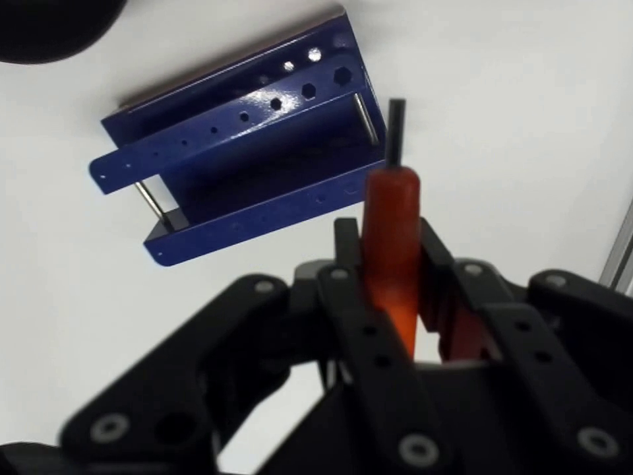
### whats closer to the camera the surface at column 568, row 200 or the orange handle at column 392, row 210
The orange handle at column 392, row 210.

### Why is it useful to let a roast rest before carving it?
Resting helps the meat keep more of its juices when it is cut.

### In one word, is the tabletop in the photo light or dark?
Light

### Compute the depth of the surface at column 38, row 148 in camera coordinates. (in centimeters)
About 42.0cm.

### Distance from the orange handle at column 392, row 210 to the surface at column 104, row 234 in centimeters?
About 38.3cm.

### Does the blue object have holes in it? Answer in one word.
Yes

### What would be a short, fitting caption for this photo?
Gripper holding a tool near a rack

